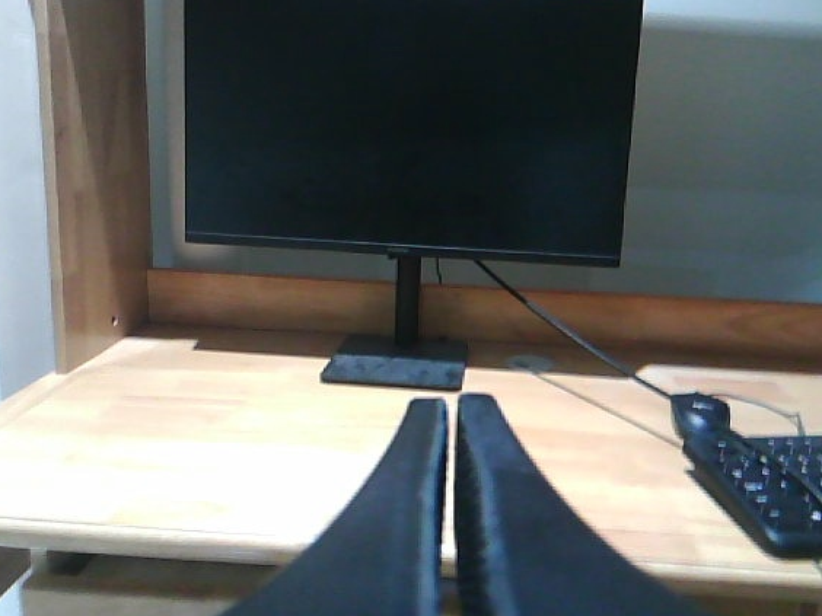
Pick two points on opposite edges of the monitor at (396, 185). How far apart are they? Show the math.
Actual size ≈ 54.8 cm
Edge pixels: (186, 178), (624, 193)
Apparent size = √((624 - 186)² + (193 - 178)²) = 438 px
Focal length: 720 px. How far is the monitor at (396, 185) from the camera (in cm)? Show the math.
Distance = focal length · actual size / apparent size = 720 · 54.8 / 438 = 90.1 cm
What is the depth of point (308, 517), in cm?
59.2
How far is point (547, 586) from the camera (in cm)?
6.7
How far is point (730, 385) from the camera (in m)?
0.943
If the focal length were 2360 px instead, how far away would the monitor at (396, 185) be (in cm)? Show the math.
Distance = focal length · actual size / apparent size = 2360 · 54.8 / 438 = 295.3 cm
